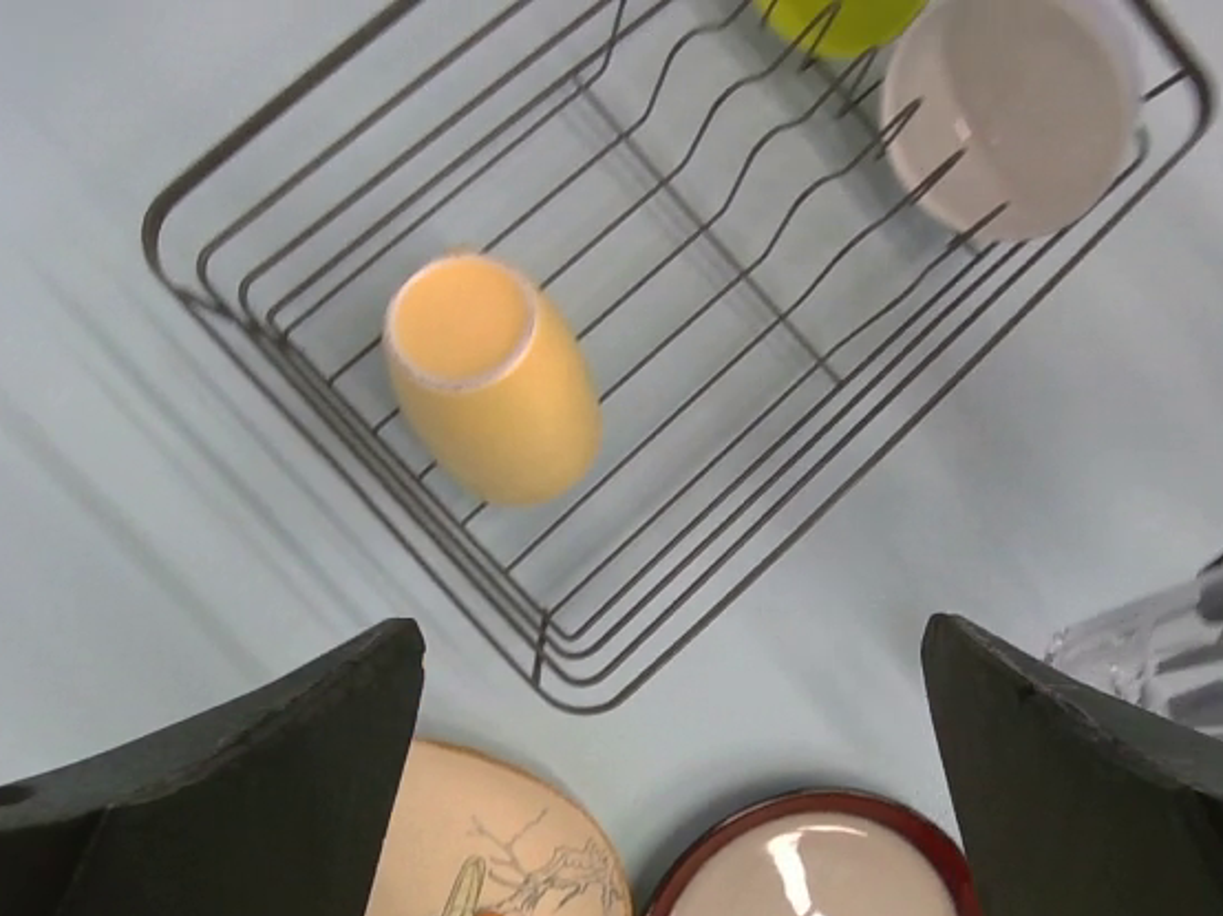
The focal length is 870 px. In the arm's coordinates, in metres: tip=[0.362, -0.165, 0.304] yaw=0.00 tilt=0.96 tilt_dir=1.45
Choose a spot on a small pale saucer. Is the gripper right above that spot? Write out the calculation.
Small pale saucer: at (1009, 104)
Going straight down, the gripper lands at: (581, 609)
Offset right in the image: about 0.195 m
Offset up in the image: about 0.236 m
Image right, in the arm's axes = (cos(yaw), sin(yaw)) = (cos(0.00), sin(0.00)) = (1.000, 0.000)
Image up, in the arm's axes = (-sin(yaw), cos(yaw)) = (0.000, 1.000)
Move = offset right * image right + offset up * image up = 0.195 * (1.000, 0.000) + 0.236 * (0.000, 1.000) = (0.195, 0.236) m
Goal = tip + move = (0.362, -0.165) + (0.195, 0.236) = (0.557, 0.071) m
Distance to move = sqrt(0.195^2 + 0.236^2) = 0.306 m
Lined up (within 0.02 m)? 0.306 >= 0.02, so no
